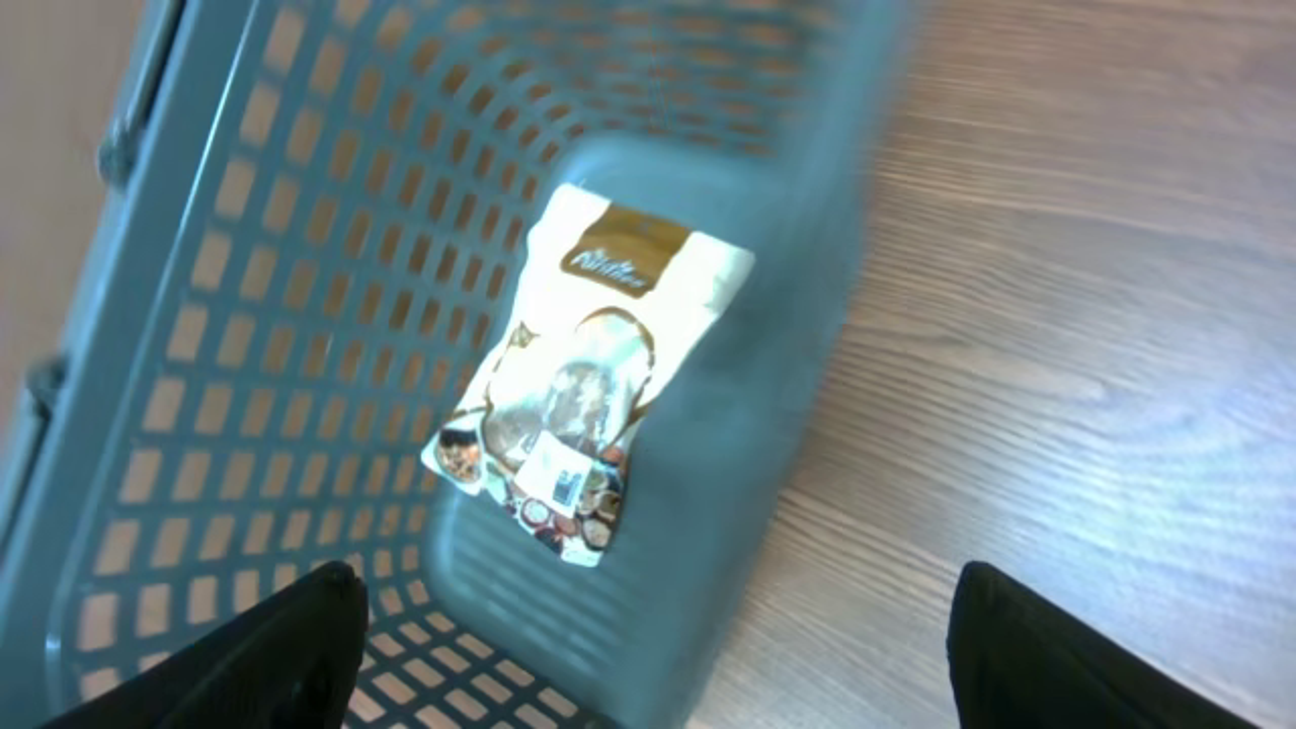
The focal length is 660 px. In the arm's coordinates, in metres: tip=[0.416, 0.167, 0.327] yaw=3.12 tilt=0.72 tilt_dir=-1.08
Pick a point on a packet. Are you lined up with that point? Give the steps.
Packet: at (632, 280)
Spot straight below the gripper: (866, 500)
Error right in the image ≈ -0.135 m
Error up in the image ≈ 0.138 m
Image right, in the arm's axes = (cos(yaw), sin(yaw)) = (cos(3.12), sin(3.12)) = (-1.000, 0.022)
Image up, in the arm's axes = (-sin(yaw), cos(yaw)) = (-0.022, -1.000)
Move = error right · image right + error up · image up = -0.135 · (-1.000, 0.022) + 0.138 · (-0.022, -1.000) = (0.132, -0.141) m
Goal = tip + move = (0.416, 0.167) + (0.132, -0.141) = (0.548, 0.026) m
Length of the move = √(0.132² + (-0.141)²) = 0.193 m
Lined up (within 0.02 m)? 0.193 ≥ 0.02, so no
